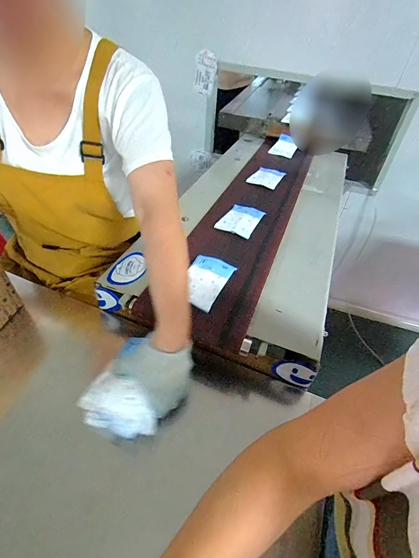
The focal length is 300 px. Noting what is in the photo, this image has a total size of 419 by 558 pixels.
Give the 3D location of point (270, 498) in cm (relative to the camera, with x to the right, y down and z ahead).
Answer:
(5.8, 20.9, 28.5)

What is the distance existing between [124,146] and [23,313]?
0.385m

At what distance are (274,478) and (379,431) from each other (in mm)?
114

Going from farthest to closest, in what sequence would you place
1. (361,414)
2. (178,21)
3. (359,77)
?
1. (178,21)
2. (359,77)
3. (361,414)

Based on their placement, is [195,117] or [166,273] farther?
[195,117]

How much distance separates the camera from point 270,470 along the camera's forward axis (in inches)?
11.52

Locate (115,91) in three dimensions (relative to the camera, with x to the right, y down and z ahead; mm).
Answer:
(-145, -290, 460)

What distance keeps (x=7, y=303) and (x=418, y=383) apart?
24.64 inches

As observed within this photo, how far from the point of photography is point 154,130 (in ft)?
1.629

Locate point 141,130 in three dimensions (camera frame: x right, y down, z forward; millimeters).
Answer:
(-109, -240, 484)

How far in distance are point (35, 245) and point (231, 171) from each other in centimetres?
73.9

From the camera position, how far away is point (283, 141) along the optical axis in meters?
1.107

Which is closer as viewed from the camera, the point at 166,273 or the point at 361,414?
the point at 361,414

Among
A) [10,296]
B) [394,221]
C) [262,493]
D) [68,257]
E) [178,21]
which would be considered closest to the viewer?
[262,493]

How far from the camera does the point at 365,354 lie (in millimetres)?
1308

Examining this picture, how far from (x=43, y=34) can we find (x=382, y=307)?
5.381 ft

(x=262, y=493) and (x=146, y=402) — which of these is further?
(x=146, y=402)

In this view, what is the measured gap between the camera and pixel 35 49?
0.510 meters

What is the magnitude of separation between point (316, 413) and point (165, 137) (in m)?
0.473

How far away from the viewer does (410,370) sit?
0.216 meters

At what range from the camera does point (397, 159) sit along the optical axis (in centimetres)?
102.9

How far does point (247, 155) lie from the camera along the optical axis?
43.71 inches

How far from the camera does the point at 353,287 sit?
150.4 cm
